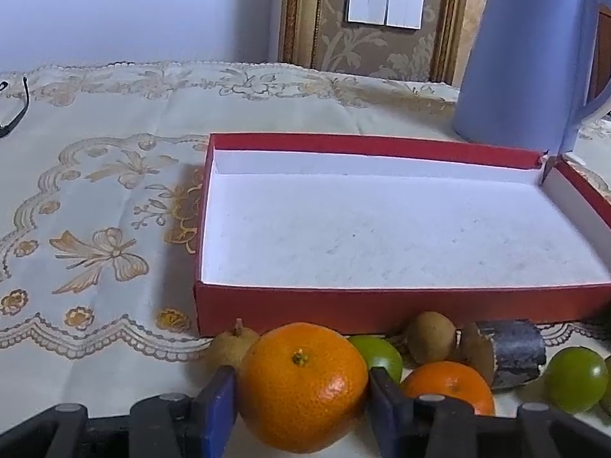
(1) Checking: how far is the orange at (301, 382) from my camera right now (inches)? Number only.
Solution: 5.1
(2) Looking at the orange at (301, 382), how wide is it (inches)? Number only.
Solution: 1.5
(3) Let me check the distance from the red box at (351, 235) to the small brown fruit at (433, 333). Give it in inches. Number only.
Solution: 4.6
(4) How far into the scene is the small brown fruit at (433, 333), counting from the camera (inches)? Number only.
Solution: 8.9
